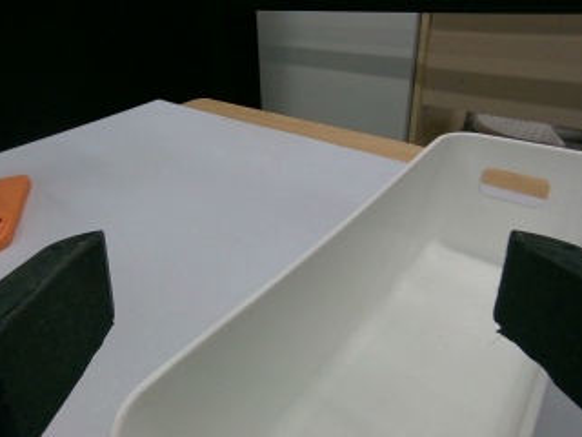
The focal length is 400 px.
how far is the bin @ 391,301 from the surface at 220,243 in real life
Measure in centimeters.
15.1 centimeters
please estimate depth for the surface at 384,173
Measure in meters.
About 0.435 meters.
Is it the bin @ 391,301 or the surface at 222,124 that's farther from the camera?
I think the surface at 222,124.
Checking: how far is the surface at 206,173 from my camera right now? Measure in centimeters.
Depth: 45.9 centimeters.
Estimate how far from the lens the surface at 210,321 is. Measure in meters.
It's about 0.269 meters away.
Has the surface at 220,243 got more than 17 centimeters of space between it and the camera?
Yes
